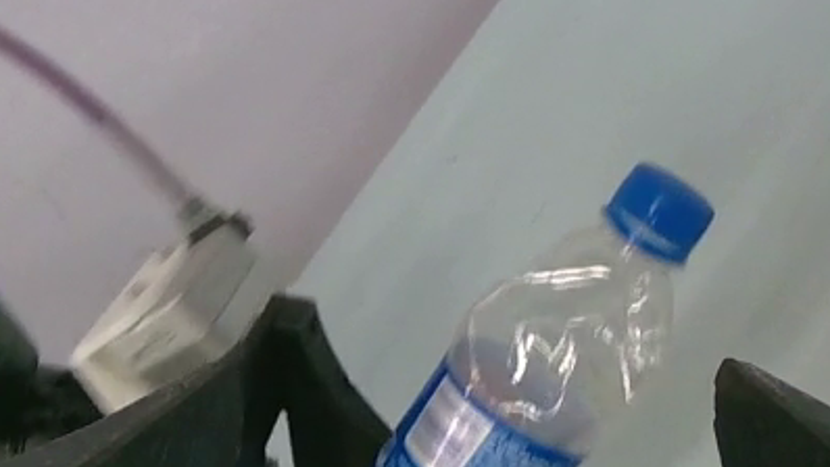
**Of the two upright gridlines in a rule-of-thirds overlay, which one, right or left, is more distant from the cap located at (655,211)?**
Left.

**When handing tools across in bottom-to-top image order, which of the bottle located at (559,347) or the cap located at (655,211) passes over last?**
The cap.

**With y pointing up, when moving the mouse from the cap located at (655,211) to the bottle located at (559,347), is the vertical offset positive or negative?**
Negative.

